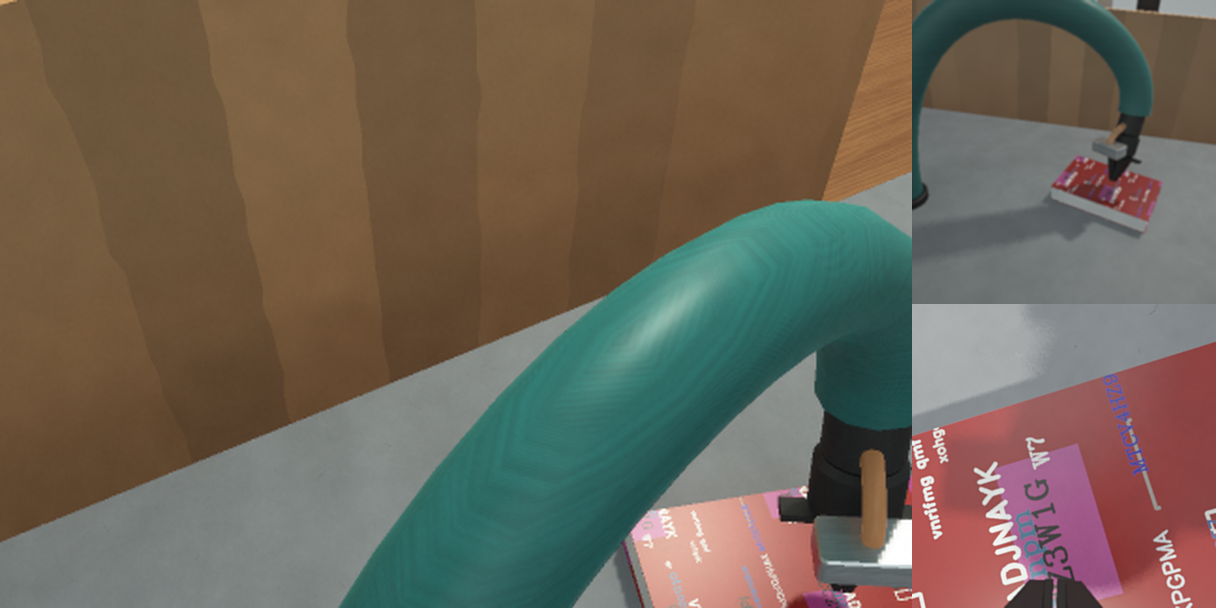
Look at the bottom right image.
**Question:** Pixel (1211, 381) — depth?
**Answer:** 10.8cm.

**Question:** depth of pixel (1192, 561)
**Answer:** 10.2cm.

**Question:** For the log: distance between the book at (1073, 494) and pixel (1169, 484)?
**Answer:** 3.2cm.

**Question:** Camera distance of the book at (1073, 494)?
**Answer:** 10.6cm.

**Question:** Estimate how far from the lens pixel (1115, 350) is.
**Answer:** 14.8cm.

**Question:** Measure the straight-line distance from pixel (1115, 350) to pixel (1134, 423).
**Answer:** 5.6cm.

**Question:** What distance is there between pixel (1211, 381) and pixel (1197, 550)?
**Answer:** 5.6cm.

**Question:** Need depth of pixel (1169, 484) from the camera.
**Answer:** 10.5cm.

